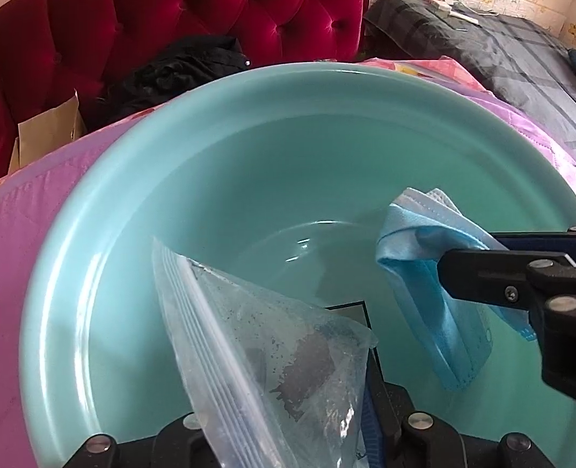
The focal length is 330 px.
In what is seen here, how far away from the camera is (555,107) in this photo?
0.732 metres

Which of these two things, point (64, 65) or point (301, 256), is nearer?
point (301, 256)

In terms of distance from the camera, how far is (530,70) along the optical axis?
2.776 feet

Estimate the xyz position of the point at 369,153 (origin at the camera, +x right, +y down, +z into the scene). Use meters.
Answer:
(0.047, -0.048, 0.187)

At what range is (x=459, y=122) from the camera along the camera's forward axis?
0.529 ft

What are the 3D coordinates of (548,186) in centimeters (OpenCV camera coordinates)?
(13.9, -3.1, 13.7)

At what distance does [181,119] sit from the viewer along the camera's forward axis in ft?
0.493

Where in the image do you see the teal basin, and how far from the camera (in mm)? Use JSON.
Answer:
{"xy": [59, 235], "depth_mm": 113}

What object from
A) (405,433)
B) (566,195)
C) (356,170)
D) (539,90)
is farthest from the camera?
(539,90)

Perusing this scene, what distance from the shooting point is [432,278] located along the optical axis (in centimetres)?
11.8

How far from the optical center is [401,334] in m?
0.182

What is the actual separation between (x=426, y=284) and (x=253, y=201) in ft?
0.369

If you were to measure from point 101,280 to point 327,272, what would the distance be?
130 millimetres

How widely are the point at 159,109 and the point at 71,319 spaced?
10.4cm

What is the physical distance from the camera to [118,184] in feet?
0.440

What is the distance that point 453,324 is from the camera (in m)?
0.124

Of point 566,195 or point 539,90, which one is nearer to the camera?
point 566,195

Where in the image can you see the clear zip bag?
(257, 365)

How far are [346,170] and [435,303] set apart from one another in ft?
0.338
